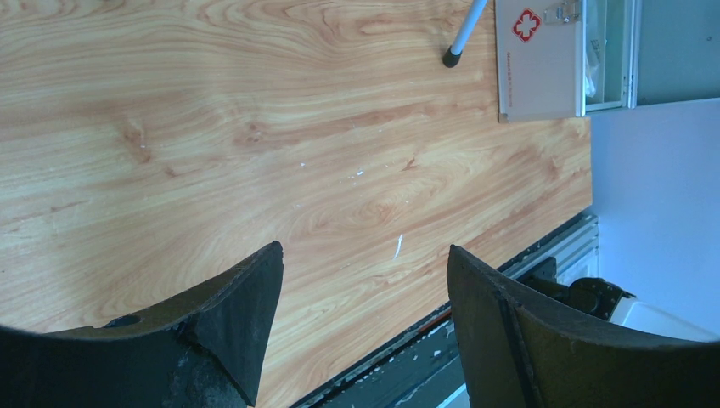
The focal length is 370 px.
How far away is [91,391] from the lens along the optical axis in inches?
1.95

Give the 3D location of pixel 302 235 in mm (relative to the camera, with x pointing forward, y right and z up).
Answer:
(366, -64, -28)

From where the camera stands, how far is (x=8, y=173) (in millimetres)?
232

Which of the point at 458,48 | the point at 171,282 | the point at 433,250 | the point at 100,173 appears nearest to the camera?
the point at 100,173

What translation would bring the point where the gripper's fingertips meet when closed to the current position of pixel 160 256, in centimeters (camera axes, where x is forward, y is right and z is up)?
(14.1, -16.2, -2.1)

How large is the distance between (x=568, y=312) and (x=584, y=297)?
1.754 ft

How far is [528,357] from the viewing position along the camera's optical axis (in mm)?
75

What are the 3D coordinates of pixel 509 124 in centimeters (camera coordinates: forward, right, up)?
(56.1, 21.8, 12.7)

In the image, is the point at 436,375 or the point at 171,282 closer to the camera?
the point at 171,282

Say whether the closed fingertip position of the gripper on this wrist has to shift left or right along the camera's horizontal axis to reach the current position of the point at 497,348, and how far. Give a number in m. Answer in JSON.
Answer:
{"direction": "right", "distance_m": 0.034}

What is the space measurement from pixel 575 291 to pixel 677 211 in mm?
333

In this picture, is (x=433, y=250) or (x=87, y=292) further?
(x=433, y=250)

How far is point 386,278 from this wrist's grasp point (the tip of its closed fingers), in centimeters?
30.1

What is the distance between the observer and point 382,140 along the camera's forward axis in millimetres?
414

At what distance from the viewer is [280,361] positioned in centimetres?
36.5

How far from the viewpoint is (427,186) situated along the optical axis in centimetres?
46.6

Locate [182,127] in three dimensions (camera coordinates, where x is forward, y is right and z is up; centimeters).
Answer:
(29.0, -14.6, 6.3)

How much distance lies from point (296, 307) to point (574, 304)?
0.414m

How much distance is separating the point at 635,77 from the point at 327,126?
47.8 centimetres

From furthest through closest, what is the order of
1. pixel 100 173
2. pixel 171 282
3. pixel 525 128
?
pixel 525 128 > pixel 171 282 > pixel 100 173

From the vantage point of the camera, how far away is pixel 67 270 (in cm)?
25.5

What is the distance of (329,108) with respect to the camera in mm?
369

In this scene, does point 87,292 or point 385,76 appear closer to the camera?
point 87,292

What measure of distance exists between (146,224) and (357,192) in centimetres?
20.3

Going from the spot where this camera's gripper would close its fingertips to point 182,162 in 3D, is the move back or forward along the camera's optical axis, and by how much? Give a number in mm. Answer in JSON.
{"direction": "forward", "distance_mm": 143}

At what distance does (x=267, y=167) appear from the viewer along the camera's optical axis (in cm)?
33.6
